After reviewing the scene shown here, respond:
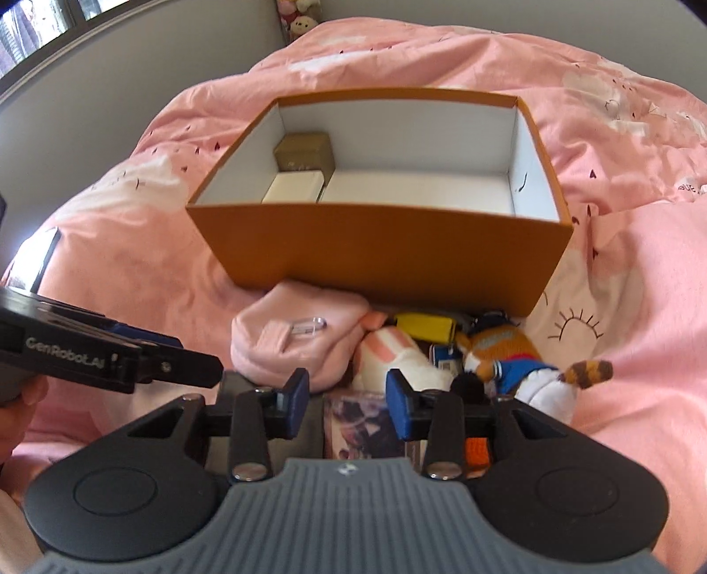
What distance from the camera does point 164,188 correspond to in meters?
0.358

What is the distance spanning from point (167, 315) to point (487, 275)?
0.952ft

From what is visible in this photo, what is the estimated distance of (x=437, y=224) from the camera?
0.203 m

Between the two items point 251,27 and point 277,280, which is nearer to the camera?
point 277,280

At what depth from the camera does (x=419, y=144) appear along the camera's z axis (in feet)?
1.221

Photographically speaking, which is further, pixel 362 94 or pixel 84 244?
pixel 362 94

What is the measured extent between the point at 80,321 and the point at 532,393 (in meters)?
0.289

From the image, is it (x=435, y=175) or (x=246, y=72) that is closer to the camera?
(x=435, y=175)

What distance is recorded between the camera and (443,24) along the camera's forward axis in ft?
4.449

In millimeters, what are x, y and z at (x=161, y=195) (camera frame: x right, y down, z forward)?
(-230, -126, 350)

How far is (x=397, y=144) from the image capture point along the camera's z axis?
1.245 feet

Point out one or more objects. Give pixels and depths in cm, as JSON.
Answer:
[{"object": "small brown carton", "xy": [305, 152], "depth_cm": 36.8}, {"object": "printed card box", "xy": [363, 424], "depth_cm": 17.9}, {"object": "pink duvet", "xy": [133, 283], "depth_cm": 27.6}, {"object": "pink fabric pouch", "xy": [301, 340], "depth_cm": 21.1}, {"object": "yellow block", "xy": [424, 327], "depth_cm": 25.1}, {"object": "orange box", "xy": [389, 256], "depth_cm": 24.1}]

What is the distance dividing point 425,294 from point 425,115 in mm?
220

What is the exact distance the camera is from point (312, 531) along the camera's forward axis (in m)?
0.042

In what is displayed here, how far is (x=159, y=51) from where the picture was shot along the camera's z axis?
38.88 inches

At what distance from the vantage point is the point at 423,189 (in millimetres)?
378

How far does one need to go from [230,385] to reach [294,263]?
11.7cm

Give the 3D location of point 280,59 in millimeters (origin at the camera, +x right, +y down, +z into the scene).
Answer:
(-170, -605, 671)
